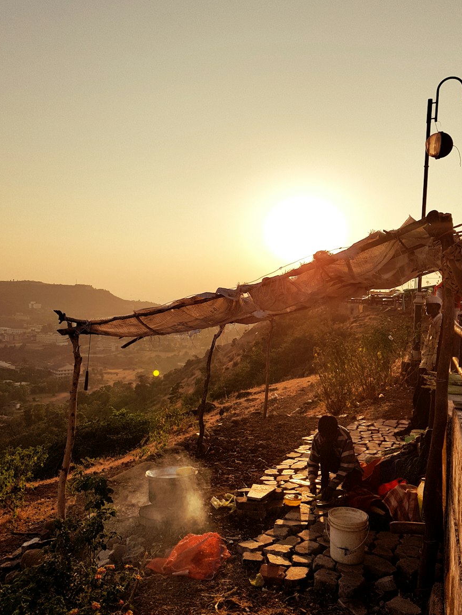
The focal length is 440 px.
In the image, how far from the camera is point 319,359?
13.8 m

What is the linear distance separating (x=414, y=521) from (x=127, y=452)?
12543 millimetres

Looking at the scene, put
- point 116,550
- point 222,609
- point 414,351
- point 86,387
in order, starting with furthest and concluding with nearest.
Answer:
1. point 414,351
2. point 86,387
3. point 116,550
4. point 222,609

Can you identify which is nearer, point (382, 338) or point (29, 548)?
point (29, 548)

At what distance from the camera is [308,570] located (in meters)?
4.92

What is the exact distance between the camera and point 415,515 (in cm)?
527

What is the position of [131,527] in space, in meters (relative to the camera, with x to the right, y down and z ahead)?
(-1.49, 3.31, 6.56)

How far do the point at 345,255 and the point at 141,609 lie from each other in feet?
14.6

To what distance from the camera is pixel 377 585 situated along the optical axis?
4498 millimetres

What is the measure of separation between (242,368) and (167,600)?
24.9 metres

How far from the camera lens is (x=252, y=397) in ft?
63.4

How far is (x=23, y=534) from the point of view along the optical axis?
7153mm

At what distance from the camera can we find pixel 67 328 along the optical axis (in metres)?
6.73

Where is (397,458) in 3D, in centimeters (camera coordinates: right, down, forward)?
(240, 219, 639)

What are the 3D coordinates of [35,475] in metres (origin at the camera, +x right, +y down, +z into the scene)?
(-6.87, 5.91, 15.28)

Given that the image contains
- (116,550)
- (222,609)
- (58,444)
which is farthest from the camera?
(58,444)

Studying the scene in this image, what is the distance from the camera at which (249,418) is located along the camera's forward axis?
1340 cm

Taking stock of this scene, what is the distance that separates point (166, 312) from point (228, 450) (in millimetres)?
4981

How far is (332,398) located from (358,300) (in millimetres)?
17666

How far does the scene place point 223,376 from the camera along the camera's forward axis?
33940 mm

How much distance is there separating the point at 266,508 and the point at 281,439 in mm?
4311

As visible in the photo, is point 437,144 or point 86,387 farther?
point 86,387

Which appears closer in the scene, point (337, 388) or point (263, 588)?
point (263, 588)
